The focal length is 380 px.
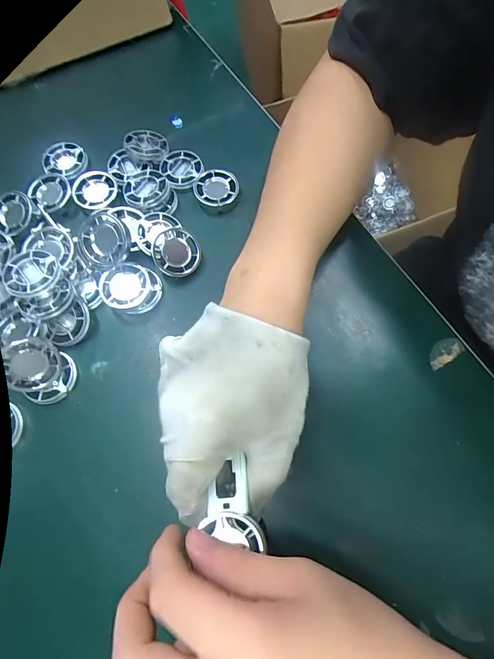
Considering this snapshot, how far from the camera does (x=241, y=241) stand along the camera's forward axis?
12.92 inches

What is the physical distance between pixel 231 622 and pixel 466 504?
185 mm

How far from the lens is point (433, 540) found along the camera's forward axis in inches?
9.58

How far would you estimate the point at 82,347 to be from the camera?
0.960ft

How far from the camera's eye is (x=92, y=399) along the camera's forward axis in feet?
0.910

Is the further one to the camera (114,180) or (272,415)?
(114,180)

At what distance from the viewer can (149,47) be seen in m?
0.386

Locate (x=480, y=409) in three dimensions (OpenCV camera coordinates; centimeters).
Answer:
(16.8, 5.8, 27.1)

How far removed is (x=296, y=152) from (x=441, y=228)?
65.6cm

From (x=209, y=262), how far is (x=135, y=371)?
0.108 metres

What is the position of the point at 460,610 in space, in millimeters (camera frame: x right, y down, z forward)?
(131, 173, 232)

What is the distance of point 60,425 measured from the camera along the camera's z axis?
10.72 inches

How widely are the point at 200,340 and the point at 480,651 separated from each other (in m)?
0.250

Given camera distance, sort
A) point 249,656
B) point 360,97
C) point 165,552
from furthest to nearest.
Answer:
1. point 360,97
2. point 165,552
3. point 249,656

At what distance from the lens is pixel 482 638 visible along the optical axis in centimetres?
22.7

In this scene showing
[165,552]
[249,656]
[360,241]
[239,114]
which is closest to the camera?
[249,656]

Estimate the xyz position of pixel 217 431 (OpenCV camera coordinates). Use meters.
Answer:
(-0.015, 0.051, 0.189)

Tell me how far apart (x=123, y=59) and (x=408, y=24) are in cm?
26.9

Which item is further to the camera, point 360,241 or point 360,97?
point 360,241

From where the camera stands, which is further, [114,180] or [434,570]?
[114,180]

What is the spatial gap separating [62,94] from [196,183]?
0.193 metres

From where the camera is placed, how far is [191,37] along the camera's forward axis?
17.39 inches

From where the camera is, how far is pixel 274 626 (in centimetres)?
14.7
